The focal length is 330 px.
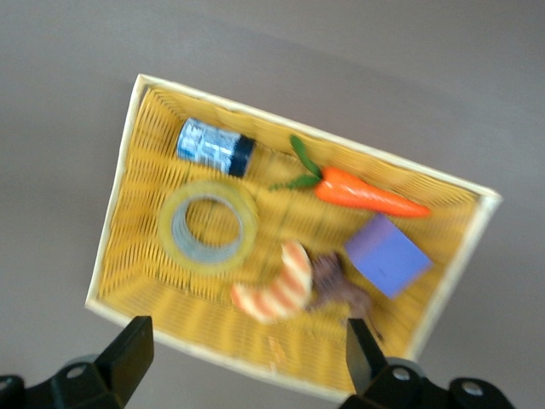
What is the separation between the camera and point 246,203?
0.38 meters

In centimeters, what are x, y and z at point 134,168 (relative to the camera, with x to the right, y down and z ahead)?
(-15.8, -4.2, 37.0)

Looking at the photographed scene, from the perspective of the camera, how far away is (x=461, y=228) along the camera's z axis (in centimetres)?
36.3

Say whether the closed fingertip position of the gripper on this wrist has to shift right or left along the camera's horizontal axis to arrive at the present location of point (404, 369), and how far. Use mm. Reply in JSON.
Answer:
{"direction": "right", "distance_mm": 53}

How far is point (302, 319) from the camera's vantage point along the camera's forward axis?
0.45 metres

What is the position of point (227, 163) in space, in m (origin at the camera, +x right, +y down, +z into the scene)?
(-0.050, -0.046, 0.355)

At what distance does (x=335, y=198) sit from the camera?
0.38m

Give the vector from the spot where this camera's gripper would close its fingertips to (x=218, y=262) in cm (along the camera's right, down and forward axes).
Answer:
(-5.5, 0.7, 22.2)

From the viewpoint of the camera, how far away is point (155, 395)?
488mm

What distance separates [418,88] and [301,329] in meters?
0.34

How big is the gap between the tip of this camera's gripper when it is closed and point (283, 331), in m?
0.30

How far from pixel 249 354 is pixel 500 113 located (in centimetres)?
41.6

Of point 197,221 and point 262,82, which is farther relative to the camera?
point 197,221

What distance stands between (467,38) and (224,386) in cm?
54.9

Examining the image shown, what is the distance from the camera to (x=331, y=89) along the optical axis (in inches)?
15.17

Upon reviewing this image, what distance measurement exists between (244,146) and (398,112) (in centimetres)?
18.7

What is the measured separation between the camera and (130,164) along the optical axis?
361 mm

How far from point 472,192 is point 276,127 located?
216 millimetres

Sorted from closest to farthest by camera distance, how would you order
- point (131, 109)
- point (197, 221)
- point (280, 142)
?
point (131, 109) → point (280, 142) → point (197, 221)

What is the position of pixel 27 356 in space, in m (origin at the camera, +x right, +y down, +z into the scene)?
(-0.365, 0.223, 0.483)

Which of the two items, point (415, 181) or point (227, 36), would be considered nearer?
point (415, 181)

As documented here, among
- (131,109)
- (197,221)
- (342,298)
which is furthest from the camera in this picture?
(197,221)

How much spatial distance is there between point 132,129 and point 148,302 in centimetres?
21.7

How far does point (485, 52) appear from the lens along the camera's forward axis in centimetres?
36.9

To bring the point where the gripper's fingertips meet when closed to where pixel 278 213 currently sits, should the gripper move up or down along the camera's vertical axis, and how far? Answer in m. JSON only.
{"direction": "up", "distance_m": 0.050}

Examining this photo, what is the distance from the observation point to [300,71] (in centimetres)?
38.3

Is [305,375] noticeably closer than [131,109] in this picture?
No
